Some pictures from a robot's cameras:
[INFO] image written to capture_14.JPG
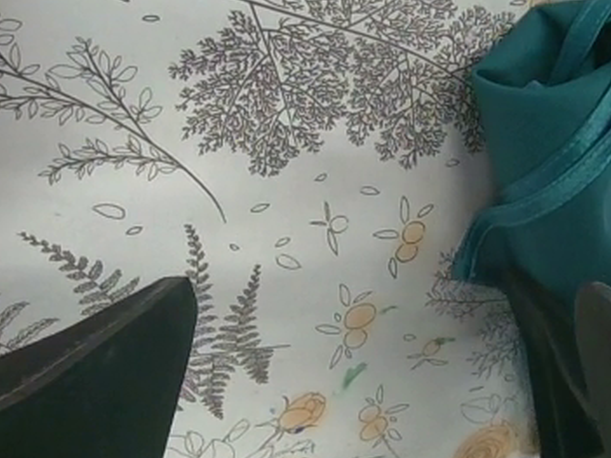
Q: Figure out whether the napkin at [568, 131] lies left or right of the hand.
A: Right.
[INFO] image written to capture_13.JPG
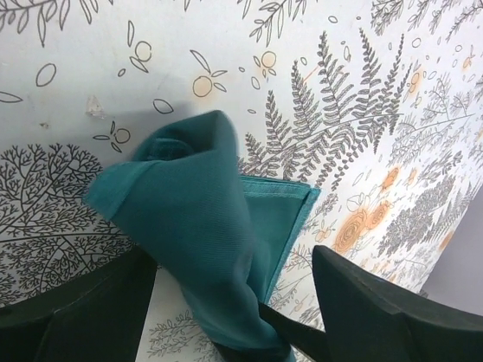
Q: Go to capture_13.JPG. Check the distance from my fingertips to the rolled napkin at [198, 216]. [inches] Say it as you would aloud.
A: Two inches.
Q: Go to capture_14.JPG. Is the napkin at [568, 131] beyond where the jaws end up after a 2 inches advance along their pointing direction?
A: Yep.
